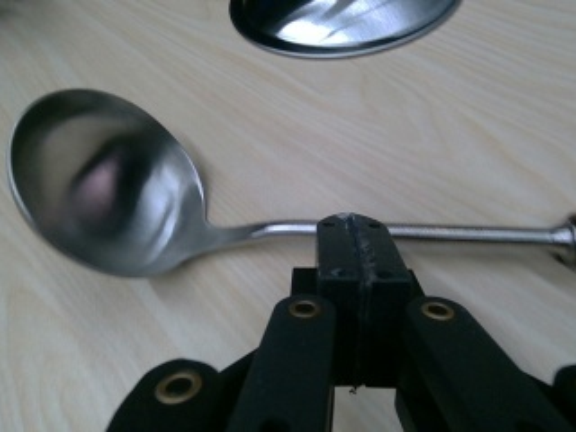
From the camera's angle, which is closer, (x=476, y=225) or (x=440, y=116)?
(x=476, y=225)

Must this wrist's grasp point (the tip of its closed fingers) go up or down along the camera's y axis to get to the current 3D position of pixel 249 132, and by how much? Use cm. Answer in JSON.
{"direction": "up", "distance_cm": 4.7}

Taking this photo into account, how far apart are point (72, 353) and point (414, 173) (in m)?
0.147

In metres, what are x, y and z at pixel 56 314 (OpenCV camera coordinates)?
(-0.089, 0.038, 0.155)

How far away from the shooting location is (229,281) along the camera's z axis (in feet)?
0.486

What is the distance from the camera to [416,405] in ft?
0.209

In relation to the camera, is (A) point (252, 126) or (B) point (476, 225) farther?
(A) point (252, 126)

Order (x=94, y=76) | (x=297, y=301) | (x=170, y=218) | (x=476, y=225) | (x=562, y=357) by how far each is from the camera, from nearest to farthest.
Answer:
(x=297, y=301) < (x=562, y=357) < (x=476, y=225) < (x=170, y=218) < (x=94, y=76)

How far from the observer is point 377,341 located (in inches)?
2.94

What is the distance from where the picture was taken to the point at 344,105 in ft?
0.619

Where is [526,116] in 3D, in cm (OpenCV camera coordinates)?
(10.4, -4.4, 16.5)

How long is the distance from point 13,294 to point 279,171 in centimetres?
12.0

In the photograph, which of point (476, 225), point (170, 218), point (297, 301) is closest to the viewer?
point (297, 301)

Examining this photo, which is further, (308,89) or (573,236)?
(308,89)

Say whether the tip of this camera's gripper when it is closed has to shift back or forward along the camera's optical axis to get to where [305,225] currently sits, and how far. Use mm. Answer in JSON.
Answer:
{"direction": "forward", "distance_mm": 37}

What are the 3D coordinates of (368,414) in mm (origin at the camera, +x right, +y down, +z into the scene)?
(22, 54, 105)

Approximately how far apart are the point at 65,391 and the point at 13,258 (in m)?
0.070

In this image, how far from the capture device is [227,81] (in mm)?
215

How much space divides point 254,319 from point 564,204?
121 mm

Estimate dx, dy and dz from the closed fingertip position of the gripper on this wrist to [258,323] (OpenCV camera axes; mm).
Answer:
(-25, 31, 26)

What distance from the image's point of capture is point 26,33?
0.948ft

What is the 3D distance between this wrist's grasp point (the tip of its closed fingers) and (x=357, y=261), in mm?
31

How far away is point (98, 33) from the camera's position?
270mm

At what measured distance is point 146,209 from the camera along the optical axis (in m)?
0.164

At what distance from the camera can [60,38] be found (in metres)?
0.275
